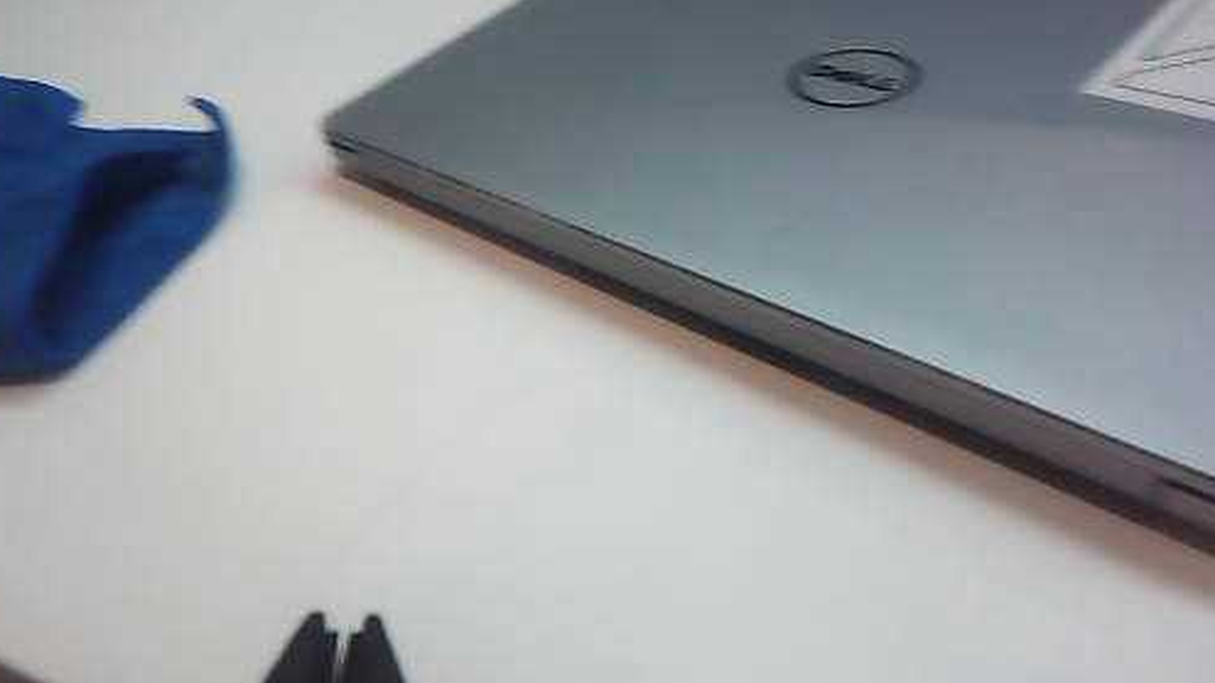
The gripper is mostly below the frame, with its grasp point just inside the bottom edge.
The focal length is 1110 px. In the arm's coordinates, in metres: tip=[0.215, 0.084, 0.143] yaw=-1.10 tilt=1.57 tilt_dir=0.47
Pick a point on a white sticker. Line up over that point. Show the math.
White sticker: pixel (1164, 70)
Spot straight below the gripper: below the picture
Gap right in the picture: about 0.206 m
Gap up in the picture: about 0.257 m
Picture right, in the arm's axes = (cos(yaw), sin(yaw)) = (cos(-1.10), sin(-1.10)) = (0.454, -0.891)
Picture up, in the arm's axes = (-sin(yaw), cos(yaw)) = (0.891, 0.454)
Move = gap right * picture right + gap up * picture up = 0.206 * (0.454, -0.891) + 0.257 * (0.891, 0.454) = (0.323, -0.067) m
New position = tip + move = (0.215, 0.084) + (0.323, -0.067) = (0.538, 0.017) m
Distance to move = sqrt(0.323^2 + (-0.067)^2) = 0.330 m
Lined up before moving (within 0.02 m)? 0.330 >= 0.02, so no
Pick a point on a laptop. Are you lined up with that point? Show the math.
Laptop: pixel (914, 168)
Spot straight below the gripper: below the picture
Gap right in the picture: about 0.122 m
Gap up in the picture: about 0.226 m
Picture right, in the arm's axes = (cos(yaw), sin(yaw)) = (cos(-1.10), sin(-1.10)) = (0.454, -0.891)
Picture up, in the arm's axes = (-sin(yaw), cos(yaw)) = (0.891, 0.454)
Move = gap right * picture right + gap up * picture up = 0.122 * (0.454, -0.891) + 0.226 * (0.891, 0.454) = (0.257, -0.006) m
New position = tip + move = (0.215, 0.084) + (0.257, -0.006) = (0.472, 0.078) m
Distance to move = sqrt(0.257^2 + (-0.006)^2) = 0.257 m
Lined up (within 0.02 m)? 0.257 >= 0.02, so no
